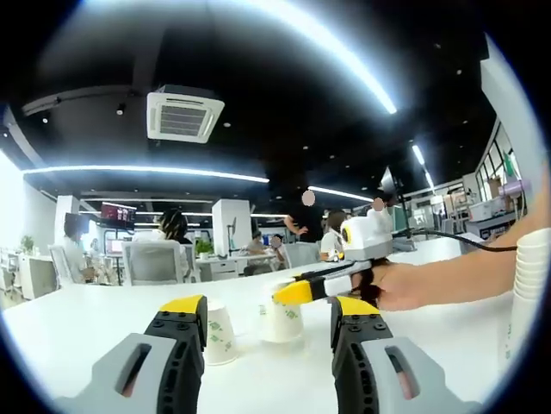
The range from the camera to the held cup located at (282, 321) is twenty-one centimetres.
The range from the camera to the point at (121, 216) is two hundred centimetres.
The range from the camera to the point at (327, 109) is two hundred twenty-five centimetres.
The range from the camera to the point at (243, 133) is two hundred sixty-seven centimetres.
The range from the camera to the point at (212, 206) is six hundred forty centimetres.
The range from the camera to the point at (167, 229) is one hundred ten centimetres.
